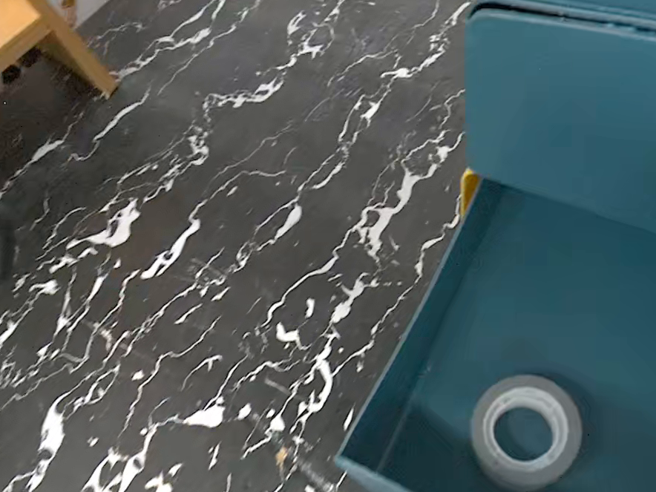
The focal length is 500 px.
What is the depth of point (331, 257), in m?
0.311
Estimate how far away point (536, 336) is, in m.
0.260
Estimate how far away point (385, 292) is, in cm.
29.3
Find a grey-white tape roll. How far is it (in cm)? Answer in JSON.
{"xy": [524, 392], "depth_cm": 24.0}
